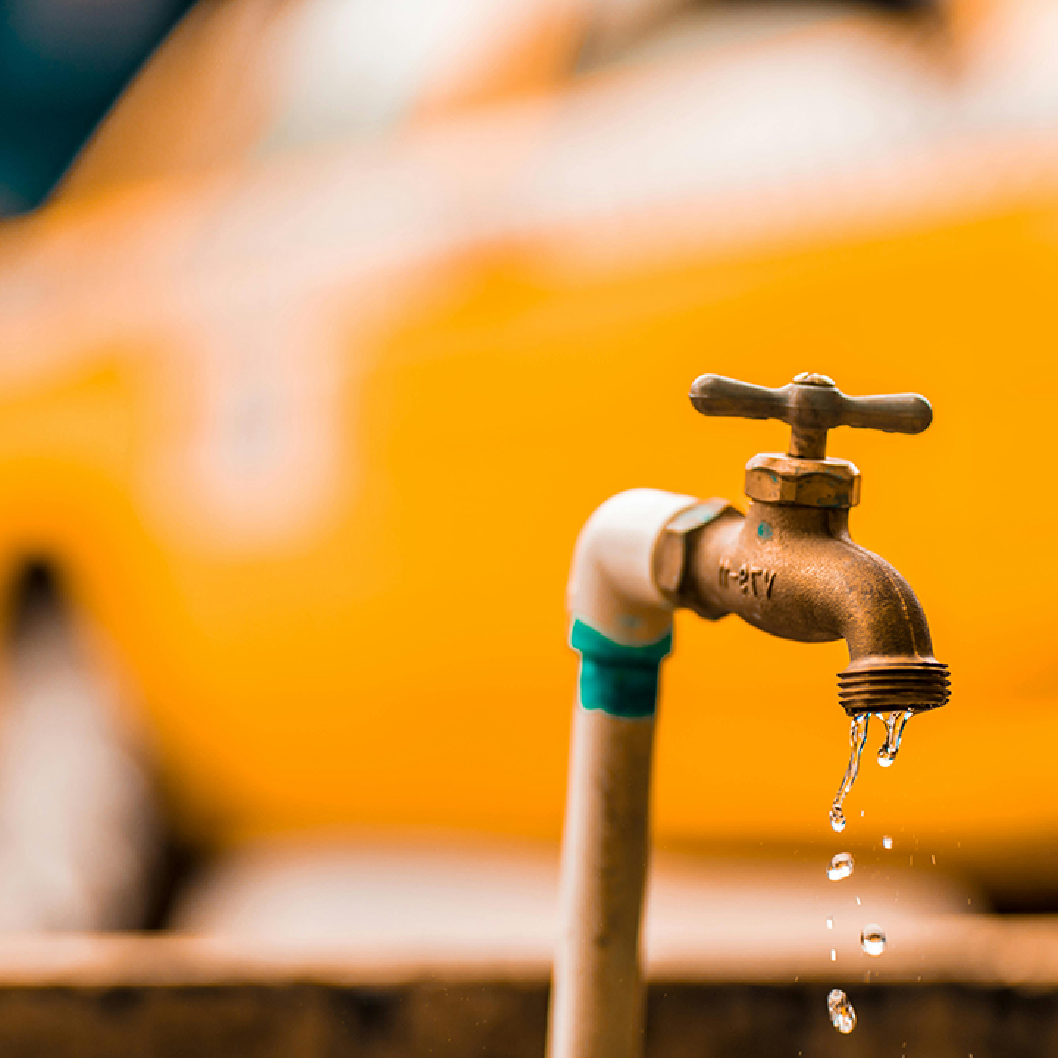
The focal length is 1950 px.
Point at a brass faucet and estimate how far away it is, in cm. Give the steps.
Location: (807, 544)
Opposite edges: (733, 379), (880, 711)
Size in the image = √((880 − 733)² + (711 − 379)²) = 363 px
Real size ≈ 8.6 cm
Depth = focal length × real size / size in the image = 1950 × 8.6 / 363 = 46.2 cm
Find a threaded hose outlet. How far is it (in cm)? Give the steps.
Location: (894, 686)
Opposite edges: (838, 691), (949, 682)
Size in the image = √((949 − 838)² + (691 − 682)²) = 111 px
Real size ≈ 2.4 cm
Depth = focal length × real size / size in the image = 1950 × 2.4 / 111 = 42.2 cm
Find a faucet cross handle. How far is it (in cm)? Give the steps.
Location: (808, 407)
Opposite edges: (691, 396), (932, 419)
Size in the image = √((932 − 691)² + (419 − 396)²) = 242 px
Real size ≈ 5.7 cm
Depth = focal length × real size / size in the image = 1950 × 5.7 / 242 = 45.9 cm
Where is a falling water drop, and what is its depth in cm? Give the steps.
Location: (850, 770)
Opposite edges: (835, 830), (864, 713)
Size in the image = √((864 − 835)² + (830 − 713)²) = 121 px
Real size ≈ 2.8 cm
Depth = focal length × real size / size in the image = 1950 × 2.8 / 121 = 45.1 cm
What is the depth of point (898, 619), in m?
0.433
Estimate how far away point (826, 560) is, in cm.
45.5
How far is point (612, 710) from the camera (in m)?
0.527
